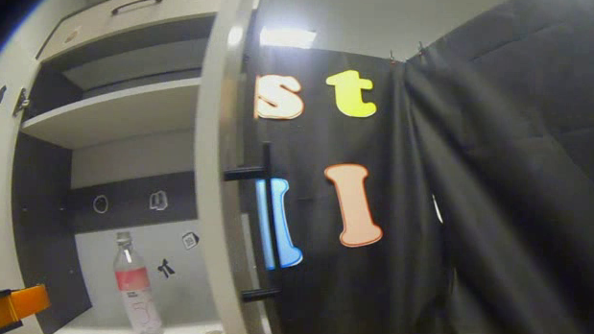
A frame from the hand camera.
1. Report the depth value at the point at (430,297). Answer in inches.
34.9 inches
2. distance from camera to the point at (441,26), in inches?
51.3 inches
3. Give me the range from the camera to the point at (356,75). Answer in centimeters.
125.0 centimeters
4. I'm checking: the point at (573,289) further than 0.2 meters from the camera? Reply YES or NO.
YES
